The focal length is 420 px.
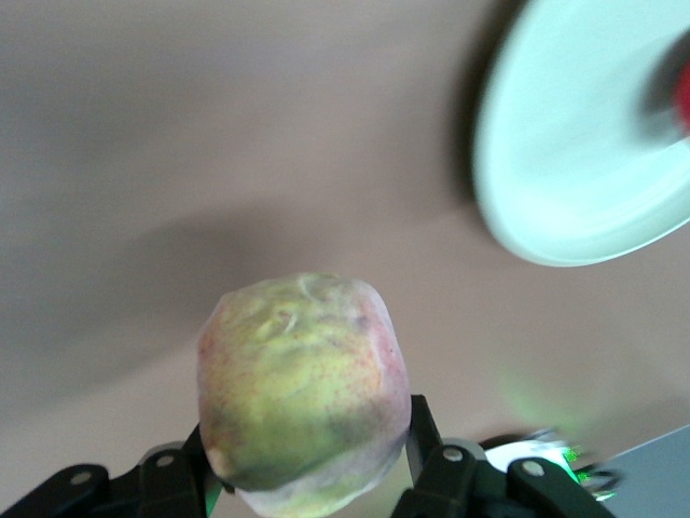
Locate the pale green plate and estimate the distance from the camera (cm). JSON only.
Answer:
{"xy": [571, 150], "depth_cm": 26.2}

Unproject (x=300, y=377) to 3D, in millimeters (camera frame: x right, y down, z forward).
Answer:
(-13, 33, 118)

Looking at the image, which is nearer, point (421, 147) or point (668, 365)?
point (421, 147)

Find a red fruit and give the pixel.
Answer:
[681,93]

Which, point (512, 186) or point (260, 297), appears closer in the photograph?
point (260, 297)

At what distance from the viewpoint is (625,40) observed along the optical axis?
228mm

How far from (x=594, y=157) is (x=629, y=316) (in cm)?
22.0

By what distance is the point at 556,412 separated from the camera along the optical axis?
497mm

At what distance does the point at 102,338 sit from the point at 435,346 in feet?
0.821

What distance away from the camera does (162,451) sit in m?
0.114

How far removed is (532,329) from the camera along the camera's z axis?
0.379 metres

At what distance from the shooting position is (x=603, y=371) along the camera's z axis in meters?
0.464

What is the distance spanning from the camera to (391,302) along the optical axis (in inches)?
12.29

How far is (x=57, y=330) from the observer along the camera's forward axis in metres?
0.254

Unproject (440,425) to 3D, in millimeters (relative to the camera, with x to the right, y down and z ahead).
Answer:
(99, 176, 443)

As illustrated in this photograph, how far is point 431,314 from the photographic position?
33.1 cm

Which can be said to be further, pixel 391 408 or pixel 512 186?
pixel 512 186

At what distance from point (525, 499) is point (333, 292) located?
0.078m

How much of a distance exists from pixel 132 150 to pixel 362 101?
0.118 m
